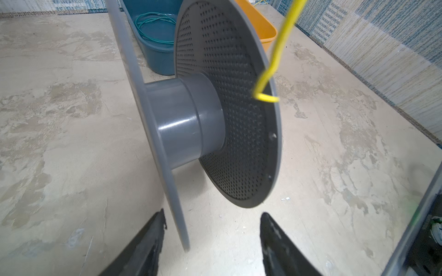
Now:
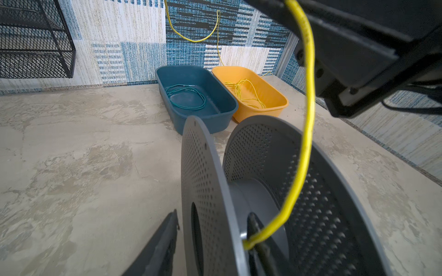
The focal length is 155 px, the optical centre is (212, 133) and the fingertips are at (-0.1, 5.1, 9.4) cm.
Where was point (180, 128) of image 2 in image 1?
[153, 63]
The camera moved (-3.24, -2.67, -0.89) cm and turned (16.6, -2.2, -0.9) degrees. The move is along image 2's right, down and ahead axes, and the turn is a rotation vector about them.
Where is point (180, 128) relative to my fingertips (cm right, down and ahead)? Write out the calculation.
In image 1: (153, 63)
Lens distortion: small, but non-square pixels can throw off triangulation
Depth ≈ 33.8 cm
Right of the camera = (x − centre x) × depth / focal length = (180 − 212) × 33.8 / 155 = -7.0 cm
Down from the camera = (y − centre y) × depth / focal length = (128 − 133) × 33.8 / 155 = -1.1 cm
Offset = (right, down, depth) − fingertips = (-7.0, -1.1, 33.8) − (-0.1, 5.1, 9.4) = (-6.9, -6.2, 24.4) cm
Would closing now pinch that exact spot? no
